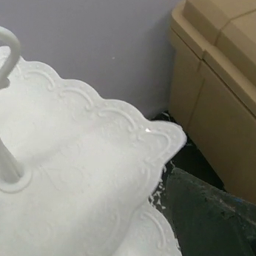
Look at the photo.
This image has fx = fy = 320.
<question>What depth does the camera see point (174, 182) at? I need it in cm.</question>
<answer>That's 14.6 centimeters.</answer>
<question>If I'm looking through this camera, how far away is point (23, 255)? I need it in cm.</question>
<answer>It's 14.8 centimeters away.</answer>
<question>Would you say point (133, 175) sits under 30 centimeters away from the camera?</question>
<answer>Yes.</answer>
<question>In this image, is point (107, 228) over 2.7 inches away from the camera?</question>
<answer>Yes.</answer>
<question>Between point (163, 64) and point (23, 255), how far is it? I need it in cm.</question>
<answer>Roughly 36.5 centimeters in a straight line.</answer>
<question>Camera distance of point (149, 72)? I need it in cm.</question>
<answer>I'd say 46.2 centimeters.</answer>
